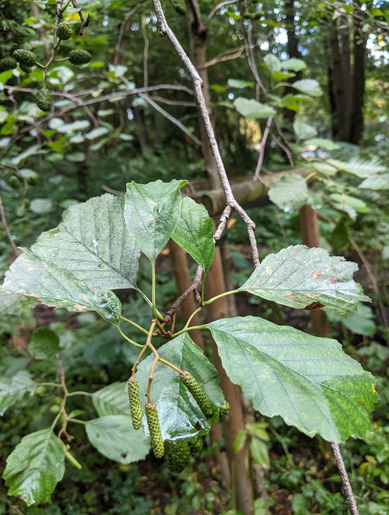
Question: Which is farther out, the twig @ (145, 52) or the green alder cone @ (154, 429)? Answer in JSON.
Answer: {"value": "twig"}

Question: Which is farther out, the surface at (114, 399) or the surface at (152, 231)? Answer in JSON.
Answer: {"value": "surface at (114, 399)"}

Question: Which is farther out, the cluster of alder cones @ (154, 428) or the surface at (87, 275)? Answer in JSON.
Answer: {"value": "surface at (87, 275)"}

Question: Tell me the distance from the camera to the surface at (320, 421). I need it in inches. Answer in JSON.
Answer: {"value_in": 7.1}

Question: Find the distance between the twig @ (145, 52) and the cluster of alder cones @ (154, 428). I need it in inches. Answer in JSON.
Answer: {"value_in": 19.5}

